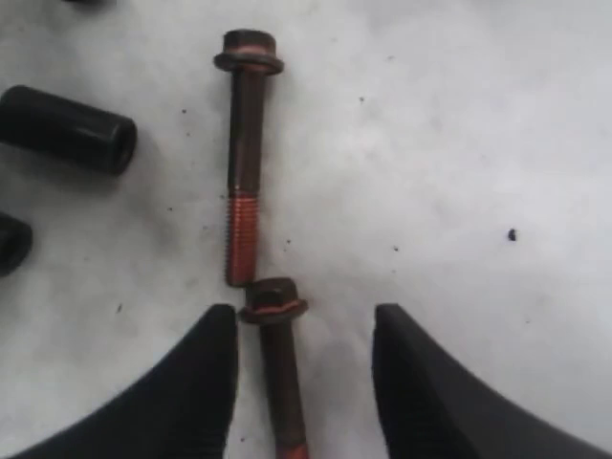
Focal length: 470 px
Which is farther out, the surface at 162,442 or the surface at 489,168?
the surface at 489,168
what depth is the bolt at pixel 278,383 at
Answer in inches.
around 5.4 inches
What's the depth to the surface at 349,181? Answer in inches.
around 5.8 inches
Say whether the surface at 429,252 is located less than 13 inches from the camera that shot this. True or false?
true
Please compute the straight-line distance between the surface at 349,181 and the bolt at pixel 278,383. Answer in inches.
around 2.5 inches
